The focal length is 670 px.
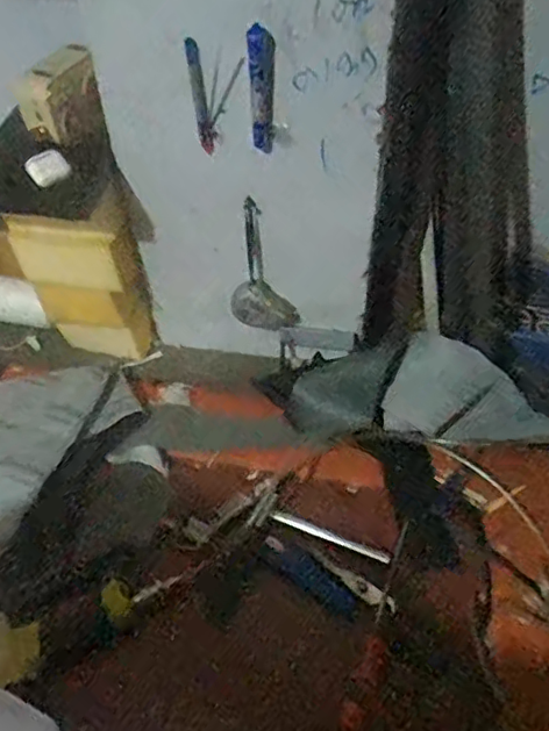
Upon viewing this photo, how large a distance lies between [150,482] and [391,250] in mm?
443

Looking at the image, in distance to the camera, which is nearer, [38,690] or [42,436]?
[38,690]

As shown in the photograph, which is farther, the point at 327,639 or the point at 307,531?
the point at 307,531

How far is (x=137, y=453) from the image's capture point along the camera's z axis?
0.908 m

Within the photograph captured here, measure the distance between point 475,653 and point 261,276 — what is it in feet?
1.732

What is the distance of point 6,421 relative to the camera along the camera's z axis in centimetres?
93.8

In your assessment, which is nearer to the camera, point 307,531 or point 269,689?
point 269,689

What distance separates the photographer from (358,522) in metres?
0.853

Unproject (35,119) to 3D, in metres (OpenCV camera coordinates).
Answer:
(-0.284, -0.293, 0.802)

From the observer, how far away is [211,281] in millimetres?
936

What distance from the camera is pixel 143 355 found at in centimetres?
103.4

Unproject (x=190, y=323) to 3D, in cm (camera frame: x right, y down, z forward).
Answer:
(-12.5, -6.2, 100.2)

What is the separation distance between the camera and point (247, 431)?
3.124 ft

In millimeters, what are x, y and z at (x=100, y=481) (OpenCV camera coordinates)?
(-232, 155, 906)

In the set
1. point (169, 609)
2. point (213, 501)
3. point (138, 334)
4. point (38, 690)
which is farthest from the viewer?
point (138, 334)

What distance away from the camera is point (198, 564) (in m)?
0.822

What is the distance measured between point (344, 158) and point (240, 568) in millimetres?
501

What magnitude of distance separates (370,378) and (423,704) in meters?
0.410

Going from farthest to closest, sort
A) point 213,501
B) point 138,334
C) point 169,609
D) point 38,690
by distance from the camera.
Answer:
point 138,334
point 213,501
point 169,609
point 38,690

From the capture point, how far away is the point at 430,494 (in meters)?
0.888

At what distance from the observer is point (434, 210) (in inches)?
33.58

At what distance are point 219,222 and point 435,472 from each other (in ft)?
1.434

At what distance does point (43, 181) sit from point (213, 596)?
0.518 m
